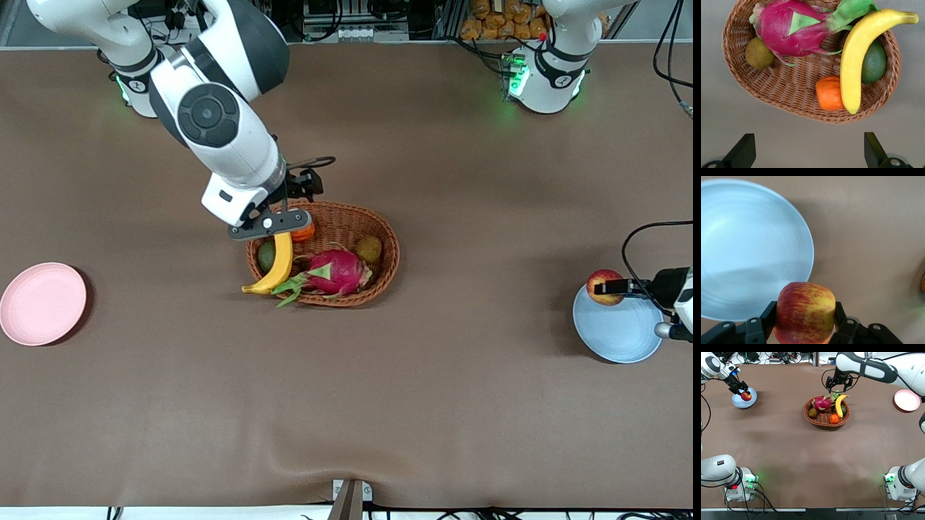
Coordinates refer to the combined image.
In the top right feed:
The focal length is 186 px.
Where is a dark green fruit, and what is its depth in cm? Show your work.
Location: (876, 63)
Edge pixels: (871, 82), (878, 42)
Apparent size = √((878 − 871)² + (82 − 42)²) = 41 px
True size ≈ 7.4 cm
Distance = focal length × true size ÷ apparent size = 186 × 7.4 ÷ 41 = 33.6 cm
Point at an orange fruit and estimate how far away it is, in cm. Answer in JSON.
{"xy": [829, 93], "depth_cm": 34.2}
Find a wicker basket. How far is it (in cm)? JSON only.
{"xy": [730, 48], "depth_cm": 36.6}
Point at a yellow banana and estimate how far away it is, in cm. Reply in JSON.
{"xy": [856, 60], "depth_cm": 29.5}
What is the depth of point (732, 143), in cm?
52.0
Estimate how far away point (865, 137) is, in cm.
14.3
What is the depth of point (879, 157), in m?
0.11
